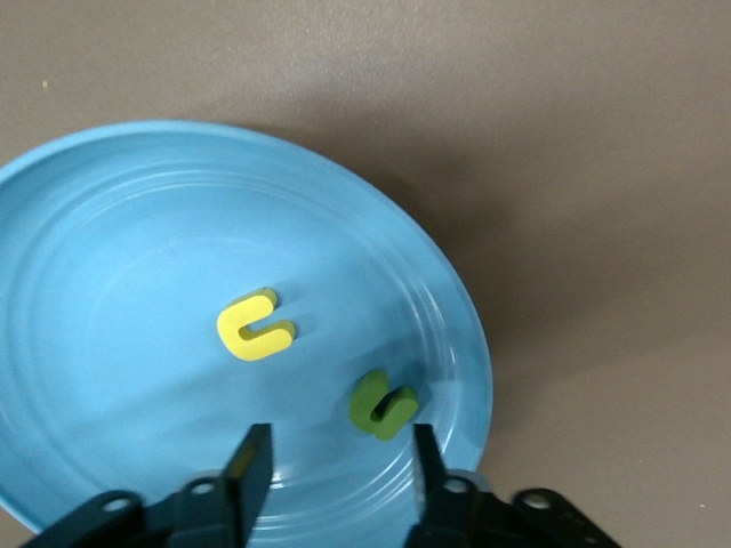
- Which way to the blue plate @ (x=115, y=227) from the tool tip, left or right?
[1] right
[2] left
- [2]
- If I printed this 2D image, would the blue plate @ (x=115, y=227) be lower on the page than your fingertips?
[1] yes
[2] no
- [2]
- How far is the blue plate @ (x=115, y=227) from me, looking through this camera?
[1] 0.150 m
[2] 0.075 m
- [1]
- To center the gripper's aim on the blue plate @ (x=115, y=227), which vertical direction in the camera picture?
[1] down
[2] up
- [2]
